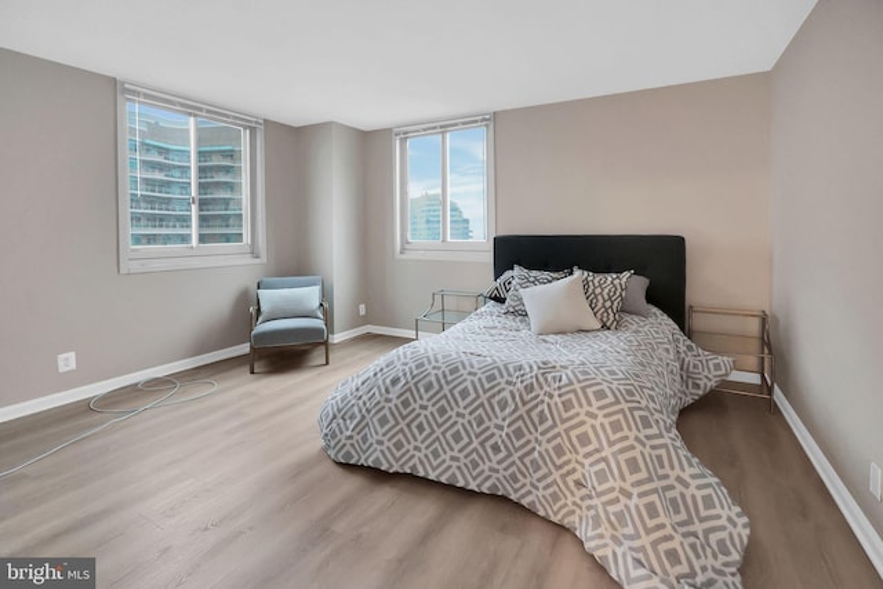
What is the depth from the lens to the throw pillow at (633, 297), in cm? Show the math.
Edge pixels: (635, 274), (635, 315)
Actual size parallel to the image plane ≈ 30.2 cm
Size in the image = 315 − 274 = 41 px
Focal length ≈ 460 px
Depth = focal length × actual size / size in the image = 460 × 30.2 / 41 = 338.8 cm
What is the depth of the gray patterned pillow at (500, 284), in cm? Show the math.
Edge pixels: (511, 269), (498, 303)
Actual size parallel to the image plane ≈ 31.2 cm
Size in the image = √((511 − 498)² + (303 − 269)²) = 36 px
Depth = focal length × actual size / size in the image = 460 × 31.2 / 36 = 398.7 cm
